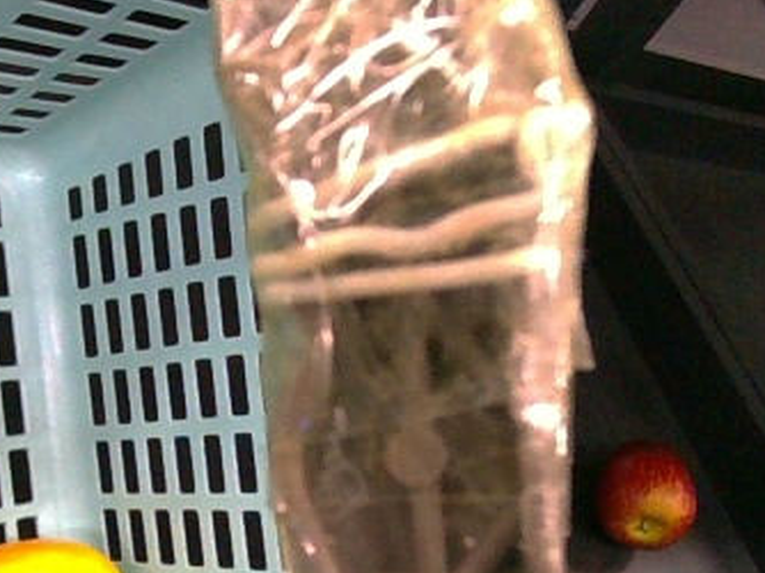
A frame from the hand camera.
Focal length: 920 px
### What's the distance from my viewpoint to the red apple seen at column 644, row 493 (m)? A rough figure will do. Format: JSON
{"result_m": 0.72}

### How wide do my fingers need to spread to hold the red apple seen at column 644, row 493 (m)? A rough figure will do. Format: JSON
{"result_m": 0.08}

